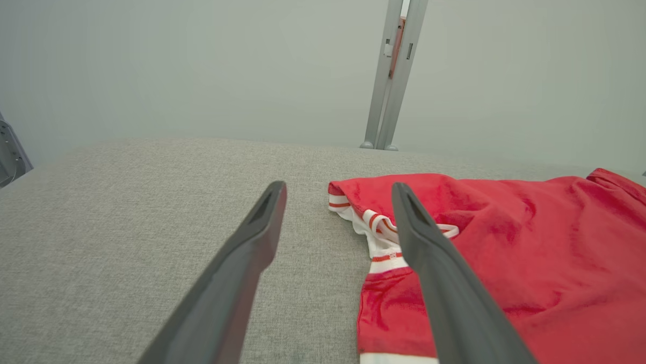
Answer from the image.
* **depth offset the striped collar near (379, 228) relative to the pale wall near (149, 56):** -384mm
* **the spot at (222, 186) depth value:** 289mm
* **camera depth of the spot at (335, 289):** 197mm
